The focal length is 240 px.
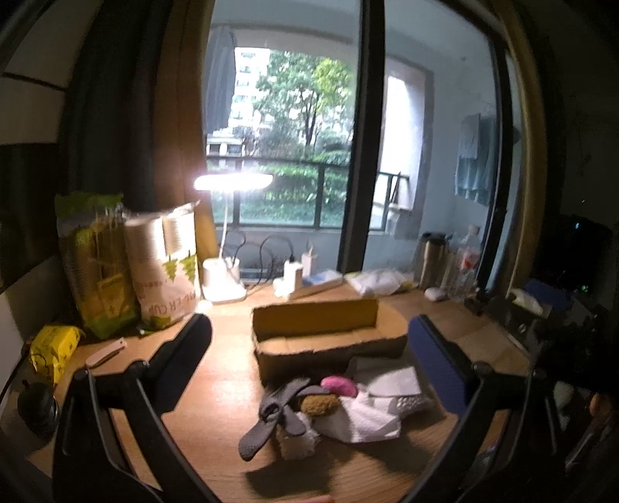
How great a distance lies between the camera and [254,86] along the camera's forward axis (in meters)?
0.60

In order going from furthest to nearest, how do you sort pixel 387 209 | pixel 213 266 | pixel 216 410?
pixel 387 209 > pixel 213 266 > pixel 216 410

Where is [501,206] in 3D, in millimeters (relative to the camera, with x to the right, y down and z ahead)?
(1002, -226, 906)

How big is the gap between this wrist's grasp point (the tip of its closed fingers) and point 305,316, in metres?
0.32

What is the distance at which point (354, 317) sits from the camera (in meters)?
0.46

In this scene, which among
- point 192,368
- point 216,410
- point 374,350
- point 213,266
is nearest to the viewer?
point 192,368

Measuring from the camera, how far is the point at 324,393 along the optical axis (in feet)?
0.86

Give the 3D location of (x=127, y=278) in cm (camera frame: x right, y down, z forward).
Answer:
(-33.4, 5.3, 34.5)

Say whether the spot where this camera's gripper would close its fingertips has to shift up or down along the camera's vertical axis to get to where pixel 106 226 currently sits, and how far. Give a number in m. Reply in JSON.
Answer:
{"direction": "up", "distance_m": 0.073}

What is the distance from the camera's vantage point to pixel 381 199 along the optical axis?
235.0cm

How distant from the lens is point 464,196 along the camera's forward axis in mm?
1720

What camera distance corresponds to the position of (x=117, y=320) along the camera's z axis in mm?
324

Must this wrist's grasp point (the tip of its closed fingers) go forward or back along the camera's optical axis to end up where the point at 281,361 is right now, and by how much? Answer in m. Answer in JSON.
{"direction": "forward", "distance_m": 0.172}

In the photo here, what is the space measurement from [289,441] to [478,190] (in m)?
2.06

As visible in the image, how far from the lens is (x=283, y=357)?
299 mm

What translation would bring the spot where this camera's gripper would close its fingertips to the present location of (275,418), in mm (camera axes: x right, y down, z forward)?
(-35, 149, 79)

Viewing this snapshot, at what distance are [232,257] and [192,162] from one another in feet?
0.84

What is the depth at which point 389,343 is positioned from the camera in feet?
1.14

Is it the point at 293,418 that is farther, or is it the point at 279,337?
the point at 279,337

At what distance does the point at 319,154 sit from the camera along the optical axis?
730 mm

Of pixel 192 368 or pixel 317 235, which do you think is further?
pixel 317 235

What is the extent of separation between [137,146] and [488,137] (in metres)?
2.07

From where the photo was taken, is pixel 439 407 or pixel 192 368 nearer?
pixel 192 368

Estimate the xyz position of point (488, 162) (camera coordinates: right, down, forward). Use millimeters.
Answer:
(1440, -691, 1381)

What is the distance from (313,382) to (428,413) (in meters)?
0.19

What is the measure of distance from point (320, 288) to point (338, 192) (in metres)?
0.35

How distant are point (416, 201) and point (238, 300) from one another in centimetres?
219.6
